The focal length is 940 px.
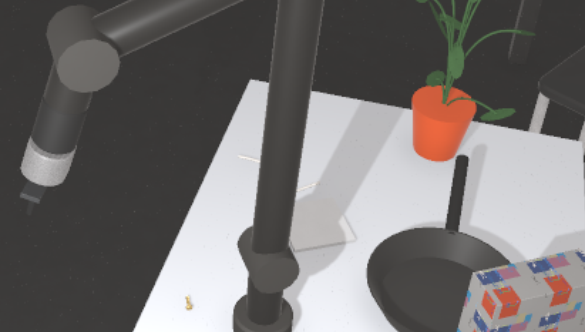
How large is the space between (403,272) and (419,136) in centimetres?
31.2

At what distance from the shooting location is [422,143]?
1742mm

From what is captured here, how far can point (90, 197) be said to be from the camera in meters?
2.60

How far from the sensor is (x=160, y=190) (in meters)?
2.65

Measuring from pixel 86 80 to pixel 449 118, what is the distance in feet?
2.81

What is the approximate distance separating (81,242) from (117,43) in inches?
61.41

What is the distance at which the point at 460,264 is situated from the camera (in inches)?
61.18

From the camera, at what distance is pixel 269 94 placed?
3.744 ft

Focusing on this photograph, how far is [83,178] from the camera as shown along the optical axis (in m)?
2.66

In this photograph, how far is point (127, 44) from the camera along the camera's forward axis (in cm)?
99.5

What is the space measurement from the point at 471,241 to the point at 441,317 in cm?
14.8

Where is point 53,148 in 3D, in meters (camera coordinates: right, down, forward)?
(-0.270, -0.019, 1.046)

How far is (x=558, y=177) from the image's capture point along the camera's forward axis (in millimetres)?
1752

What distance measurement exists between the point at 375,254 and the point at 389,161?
0.29 m

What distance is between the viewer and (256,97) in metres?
1.87

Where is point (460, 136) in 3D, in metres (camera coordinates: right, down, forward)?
(0.303, -0.055, 1.722)

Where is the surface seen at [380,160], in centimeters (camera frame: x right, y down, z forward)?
(16.2, -1.1, 175.0)
